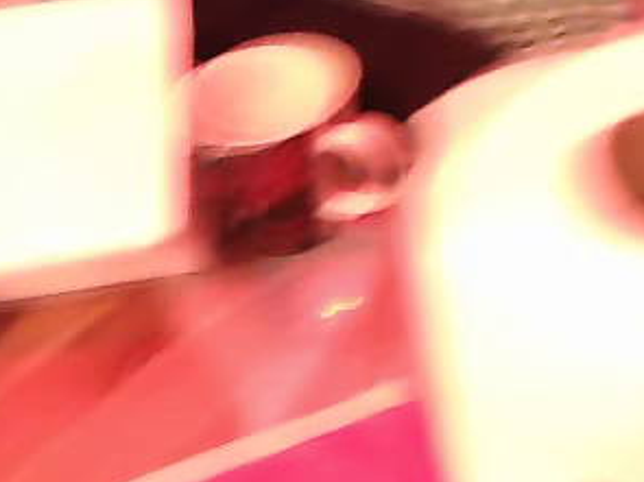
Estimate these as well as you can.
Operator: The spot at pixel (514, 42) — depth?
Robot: Roughly 574 millimeters.
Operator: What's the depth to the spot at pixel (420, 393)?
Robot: Roughly 421 millimeters.
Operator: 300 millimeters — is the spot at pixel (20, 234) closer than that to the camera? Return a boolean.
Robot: False
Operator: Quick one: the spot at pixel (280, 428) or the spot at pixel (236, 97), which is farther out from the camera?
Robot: The spot at pixel (236, 97).
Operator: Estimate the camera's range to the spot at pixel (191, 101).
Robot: Roughly 477 millimeters.
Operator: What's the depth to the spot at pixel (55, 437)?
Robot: Roughly 432 millimeters.
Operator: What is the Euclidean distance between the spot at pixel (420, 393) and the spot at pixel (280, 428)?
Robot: Roughly 62 millimeters.
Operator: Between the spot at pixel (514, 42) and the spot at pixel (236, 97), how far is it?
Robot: Roughly 183 millimeters.
